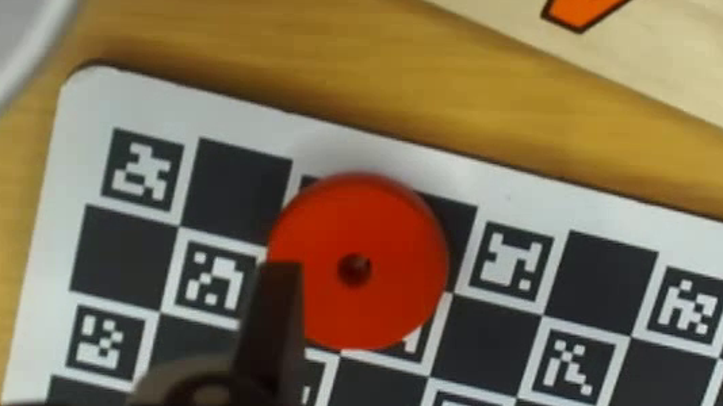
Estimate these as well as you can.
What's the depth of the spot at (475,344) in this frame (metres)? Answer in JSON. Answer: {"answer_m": 0.218}
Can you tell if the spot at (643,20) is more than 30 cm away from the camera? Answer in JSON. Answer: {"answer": false}
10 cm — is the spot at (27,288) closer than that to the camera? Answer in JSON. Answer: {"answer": false}
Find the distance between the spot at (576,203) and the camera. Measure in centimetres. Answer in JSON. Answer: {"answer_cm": 20.9}
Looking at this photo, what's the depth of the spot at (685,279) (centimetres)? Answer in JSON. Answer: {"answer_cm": 21.3}
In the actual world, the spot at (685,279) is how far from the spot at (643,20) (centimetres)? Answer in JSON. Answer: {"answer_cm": 5.8}
